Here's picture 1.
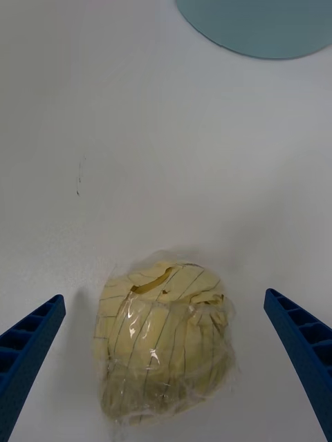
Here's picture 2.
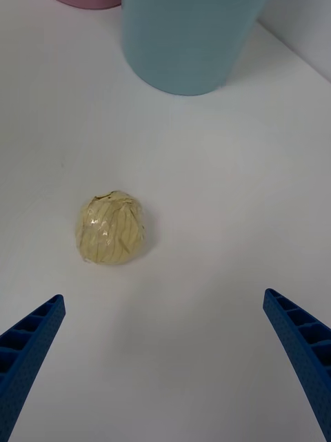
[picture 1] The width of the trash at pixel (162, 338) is 5.4 centimeters.
